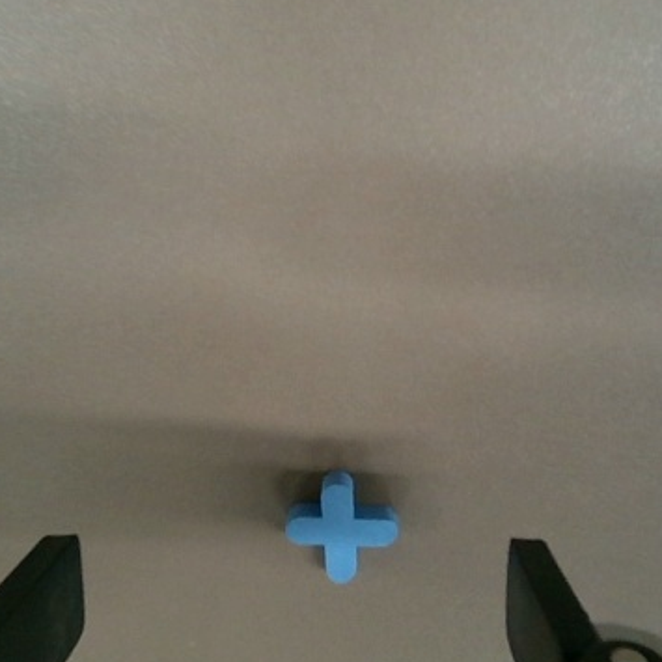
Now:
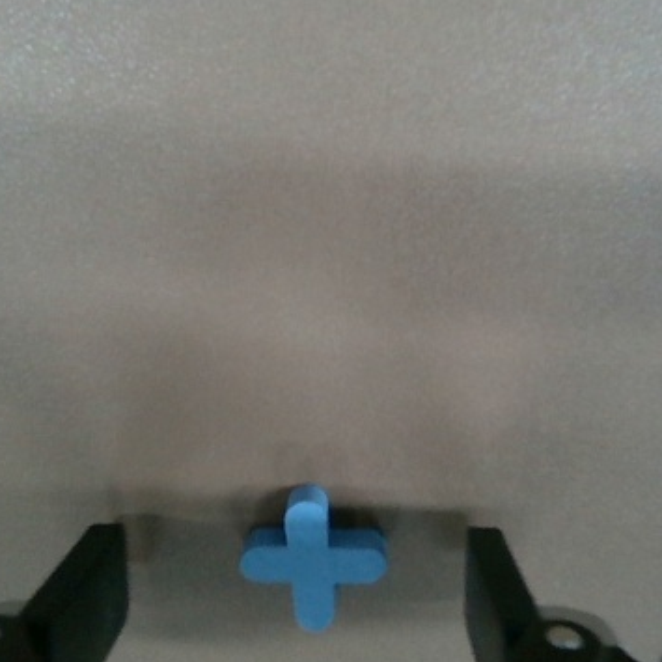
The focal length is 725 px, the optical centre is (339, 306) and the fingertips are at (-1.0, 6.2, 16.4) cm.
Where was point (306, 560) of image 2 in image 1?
[335, 528]
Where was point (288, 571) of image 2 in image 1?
[320, 536]
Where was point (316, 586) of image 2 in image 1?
[342, 548]
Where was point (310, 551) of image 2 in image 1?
[339, 521]
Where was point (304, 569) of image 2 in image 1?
[333, 535]
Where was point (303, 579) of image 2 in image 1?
[332, 542]
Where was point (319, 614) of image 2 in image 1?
[345, 569]
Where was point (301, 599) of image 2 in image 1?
[330, 558]
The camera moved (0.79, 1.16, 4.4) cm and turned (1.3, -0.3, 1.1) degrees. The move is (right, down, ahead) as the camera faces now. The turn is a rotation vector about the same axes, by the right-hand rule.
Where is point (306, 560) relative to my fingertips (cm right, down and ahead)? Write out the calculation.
In image 1: (335, 528)
Lens distortion: small
Without the rotation = (335, 528) rotated by (-1.3, 0.3, -1.1) degrees = (343, 546)
Parallax in x = 343 - 306 = 37 px
Pixels from centre = 343 - 339 = 4 px
Depth = (focal length * move right - pixels from centre * move ahead) / parallax = (725 * 0.79 - 4 * 4.4) / 37 = (572.75 - 17.6) / 37 = 555.15 / 37 = 15.0 cm
Right of the camera = (x - centre x) * depth / focal length = (306 - 339) * 15.0 / 725 = -0.7 cm
Down from the camera = (y - centre y) * depth / focal length = (560 - 306) * 15.0 / 725 = 5.3 cm
From the fingertips = (right, down, depth) - fingertips = (-0.7, 5.3, 15.0) - (-1.0, 6.2, 16.4) = (0.3, -0.9, -1.4) cm
Is that point where the fingertips would close? maybe
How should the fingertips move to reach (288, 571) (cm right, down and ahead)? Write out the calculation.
In image 1: (320, 536)
Lens distortion: small
Without the rotation = (320, 536) rotated by (-1.3, 0.3, -1.1) degrees = (328, 555)
Parallax in x = 328 - 288 = 40 px
Pixels from centre = 328 - 339 = -11 px
Depth = (focal length * move right - pixels from centre * move ahead) / parallax = (725 * 0.79 - (-11) * 4.4) / 40 = (572.75 - (-48.4)) / 40 = 621.15 / 40 = 15.5 cm
Right of the camera = (x - centre x) * depth / focal length = (288 - 339) * 15.5 / 725 = -1.1 cm
Down from the camera = (y - centre y) * depth / focal length = (571 - 306) * 15.5 / 725 = 5.7 cm
From the fingertips = (right, down, depth) - fingertips = (-1.1, 5.7, 15.5) - (-1.0, 6.2, 16.4) = (-0.1, -0.5, -0.9) cm
Is that point where the fingertips would close? yes
